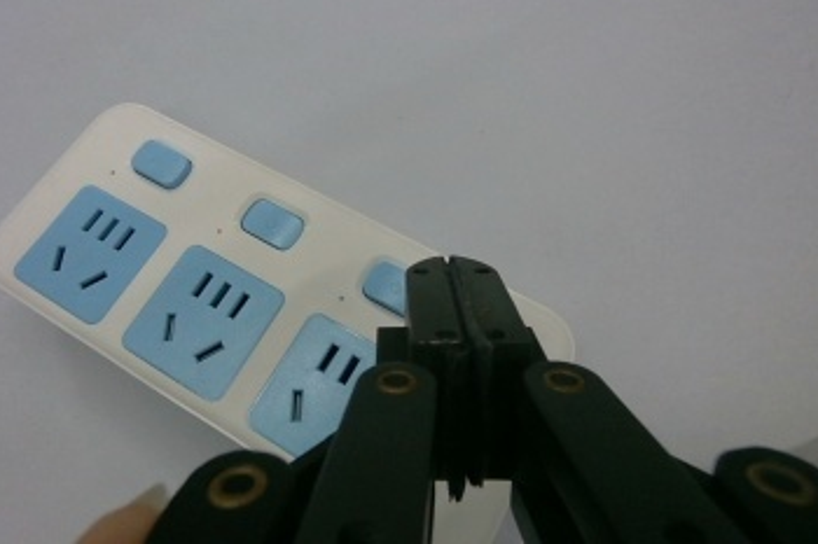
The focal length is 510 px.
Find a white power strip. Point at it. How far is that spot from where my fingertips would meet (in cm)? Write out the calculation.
Where the fingertips would meet: pixel (450, 297), depth ≈ 11.4 cm
White power strip: pixel (211, 272), depth ≈ 14.4 cm
Ahead = object depth - fingertip depth = 14.4 - 11.4 = 3.0 cm
Right of the fingertips ≈ -6.5 cm
Down from the fingertips ≈ -0.5 cm
Distance = sqrt(ahead^2 + right^2 + down^2) = sqrt(3.0^2 + (-6.5)^2 + (-0.5)^2) = 7.2 cm
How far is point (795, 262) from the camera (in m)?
0.175
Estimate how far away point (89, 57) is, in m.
0.213
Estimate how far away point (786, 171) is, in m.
0.188
